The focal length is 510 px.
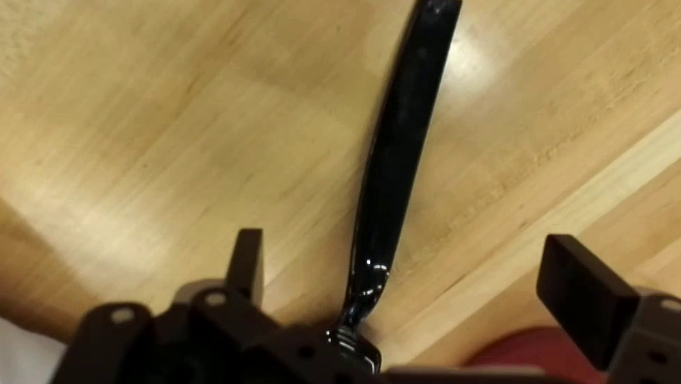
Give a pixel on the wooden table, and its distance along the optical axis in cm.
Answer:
[180,120], 18.5 cm

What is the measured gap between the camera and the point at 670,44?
21.5 cm

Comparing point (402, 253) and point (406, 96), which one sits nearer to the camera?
point (406, 96)

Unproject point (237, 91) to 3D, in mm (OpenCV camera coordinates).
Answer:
(-38, -37, 184)

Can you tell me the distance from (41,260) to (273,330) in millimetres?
152

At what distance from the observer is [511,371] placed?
0.319 feet

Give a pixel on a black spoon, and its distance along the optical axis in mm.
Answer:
(395,161), 201 mm

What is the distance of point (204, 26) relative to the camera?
0.170 m

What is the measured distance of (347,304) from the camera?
23.0 centimetres

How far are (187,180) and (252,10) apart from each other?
2.76 inches

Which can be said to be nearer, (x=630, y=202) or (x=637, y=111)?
(x=637, y=111)

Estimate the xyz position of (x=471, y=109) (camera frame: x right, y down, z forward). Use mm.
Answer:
(53, -33, 211)

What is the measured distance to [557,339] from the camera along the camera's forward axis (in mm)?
285

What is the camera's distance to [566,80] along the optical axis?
21.3 cm

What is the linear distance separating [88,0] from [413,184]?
135 mm

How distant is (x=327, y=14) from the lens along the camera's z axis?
17.8cm

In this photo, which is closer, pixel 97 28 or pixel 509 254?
pixel 97 28

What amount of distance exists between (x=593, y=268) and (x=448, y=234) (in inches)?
4.26

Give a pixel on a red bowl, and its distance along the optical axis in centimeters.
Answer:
[527, 349], 28.2 centimeters

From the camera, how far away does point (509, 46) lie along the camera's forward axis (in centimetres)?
19.9
